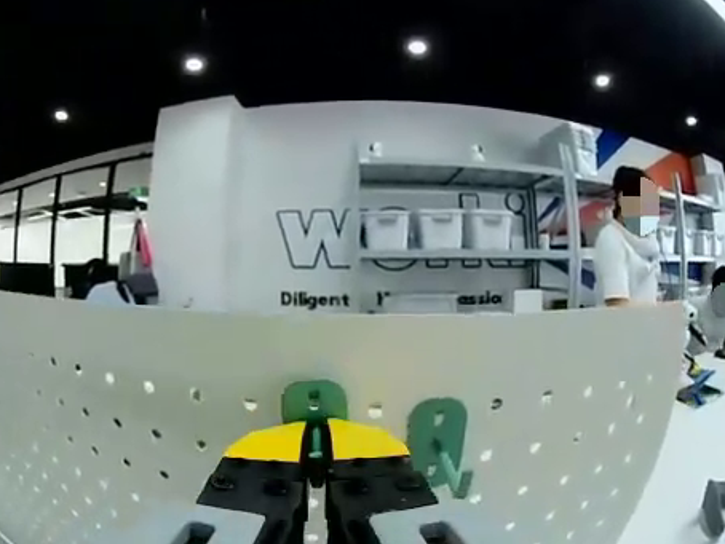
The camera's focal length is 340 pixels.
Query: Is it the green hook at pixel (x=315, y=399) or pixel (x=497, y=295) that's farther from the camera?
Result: pixel (x=497, y=295)
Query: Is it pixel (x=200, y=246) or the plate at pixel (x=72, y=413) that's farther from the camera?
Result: pixel (x=200, y=246)
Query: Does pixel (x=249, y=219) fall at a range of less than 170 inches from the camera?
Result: yes
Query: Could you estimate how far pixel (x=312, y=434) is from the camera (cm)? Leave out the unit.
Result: 11.0
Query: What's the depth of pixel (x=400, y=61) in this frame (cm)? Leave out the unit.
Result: 242.6
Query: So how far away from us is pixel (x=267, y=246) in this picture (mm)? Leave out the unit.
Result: 2538
